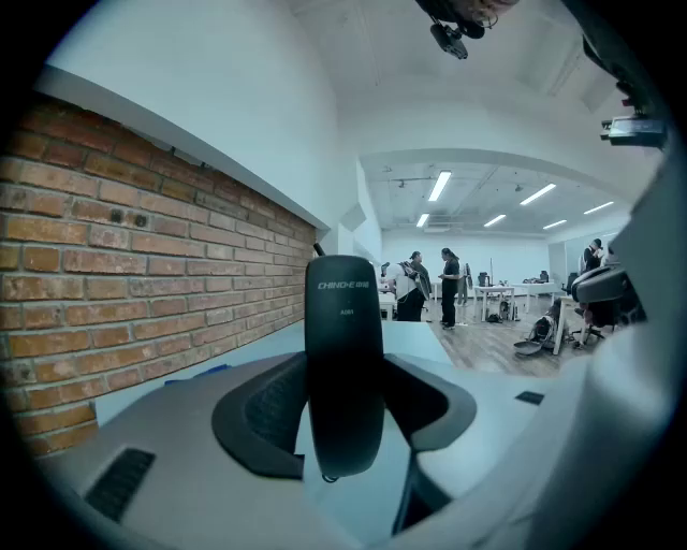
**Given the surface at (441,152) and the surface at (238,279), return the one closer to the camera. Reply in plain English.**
The surface at (238,279) is closer to the camera.

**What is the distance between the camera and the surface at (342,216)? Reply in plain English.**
It's 120 cm away.

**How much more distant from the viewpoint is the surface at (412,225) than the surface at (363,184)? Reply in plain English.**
Looks like 355 cm.

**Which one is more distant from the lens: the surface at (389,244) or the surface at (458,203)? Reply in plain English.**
The surface at (389,244) lies farther out.

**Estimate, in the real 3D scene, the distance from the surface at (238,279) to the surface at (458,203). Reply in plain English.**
Approximately 511 cm.

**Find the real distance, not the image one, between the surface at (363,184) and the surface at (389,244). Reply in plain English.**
Somewhere around 397 cm.

